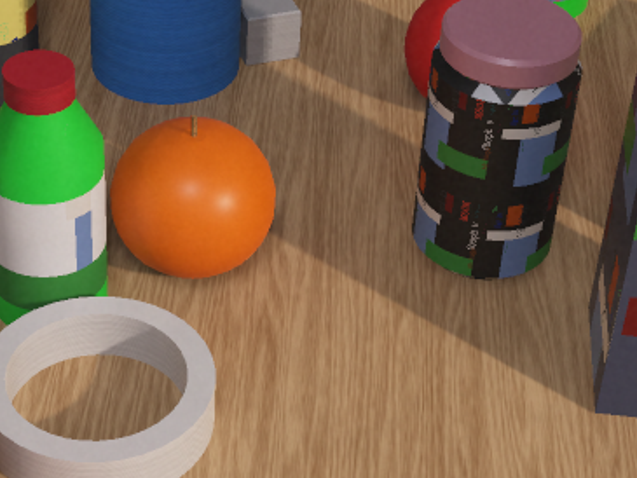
Less than 2000 mm between the lens and the jar at (496, 133)?

Yes.

Am I right that the block at (269, 25) is closer to the camera than the surface at (164, 133), or not?

No.

Range to the surface at (88, 321)? Roughly is fine.

725 mm.

For this image, is the surface at (636, 164) less than 400 mm away from the camera?

No.

Tell me how far into the scene the surface at (602, 440) sits, measured from the camera. Roughly is fine.

717 mm.

